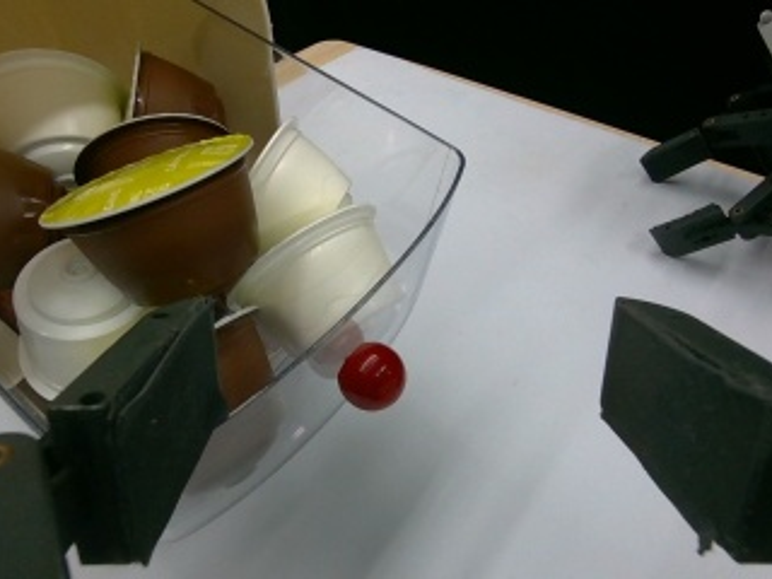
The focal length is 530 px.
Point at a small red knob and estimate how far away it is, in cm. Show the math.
Position in the image: (372, 375)
Edges: (338, 377), (404, 377)
Size in the image = 404 - 338 = 66 px
Actual size ≈ 1.7 cm
Depth = focal length · actual size / size in the image = 530 · 1.7 / 66 = 13.7 cm
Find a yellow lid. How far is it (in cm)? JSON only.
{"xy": [150, 182], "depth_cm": 11.6}
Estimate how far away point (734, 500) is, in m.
0.068
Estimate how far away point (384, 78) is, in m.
0.504
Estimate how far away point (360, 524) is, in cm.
22.4
